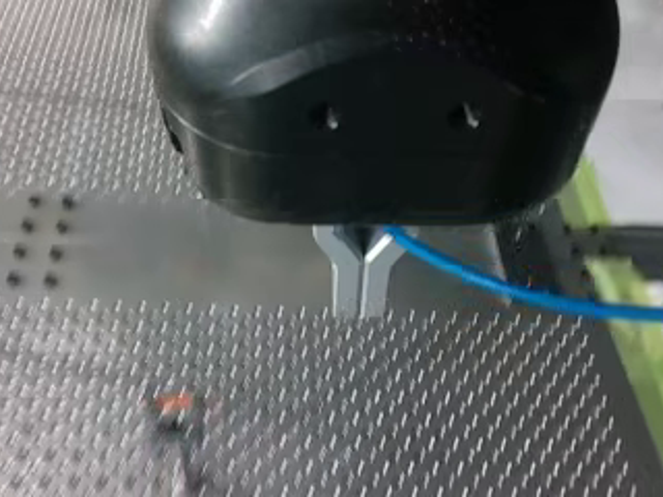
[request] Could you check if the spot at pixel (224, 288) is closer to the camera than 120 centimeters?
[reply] Yes
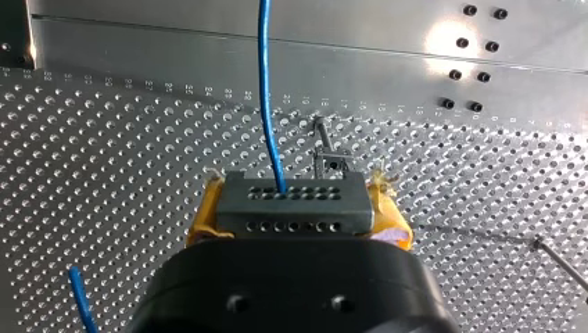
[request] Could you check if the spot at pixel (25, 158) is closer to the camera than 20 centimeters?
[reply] No
